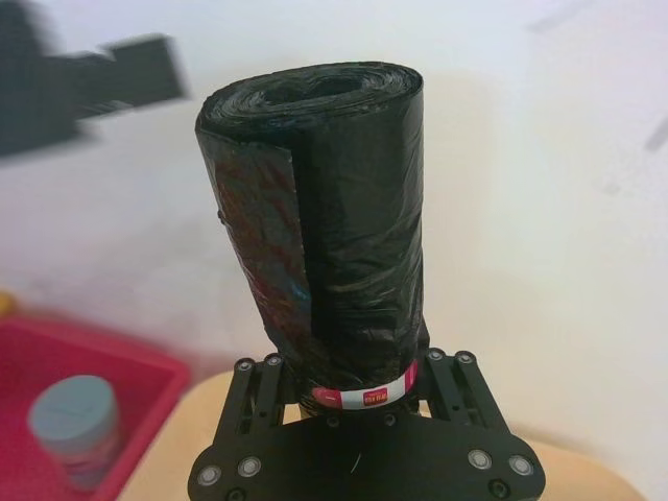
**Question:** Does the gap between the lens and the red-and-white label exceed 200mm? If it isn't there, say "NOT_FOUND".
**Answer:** no

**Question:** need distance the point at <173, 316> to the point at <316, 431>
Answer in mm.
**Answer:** approx. 275mm

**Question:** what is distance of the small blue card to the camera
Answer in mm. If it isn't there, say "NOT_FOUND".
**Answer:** NOT_FOUND

